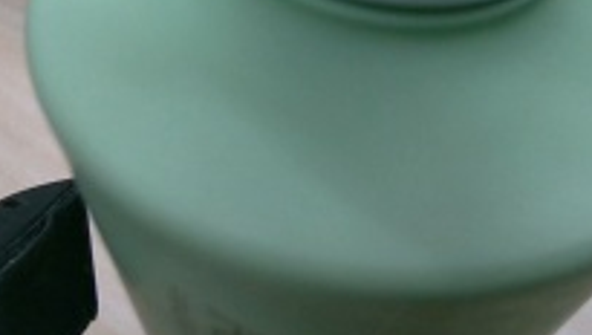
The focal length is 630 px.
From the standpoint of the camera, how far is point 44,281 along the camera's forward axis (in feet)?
0.262

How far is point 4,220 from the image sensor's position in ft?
0.262

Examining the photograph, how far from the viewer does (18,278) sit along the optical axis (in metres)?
0.074

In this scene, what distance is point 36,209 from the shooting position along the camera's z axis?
0.083 metres
